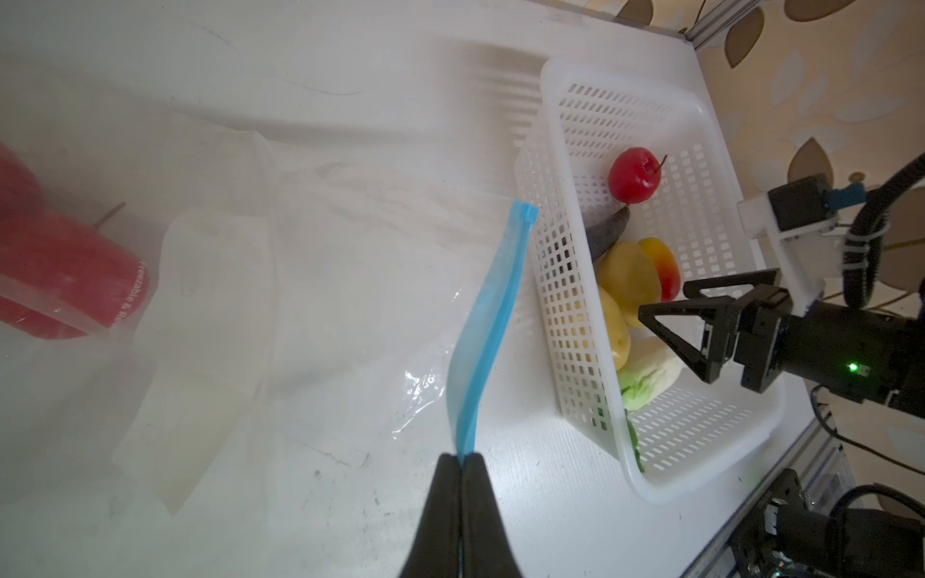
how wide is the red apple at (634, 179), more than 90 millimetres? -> No.
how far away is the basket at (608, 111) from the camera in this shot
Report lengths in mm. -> 344 millimetres.
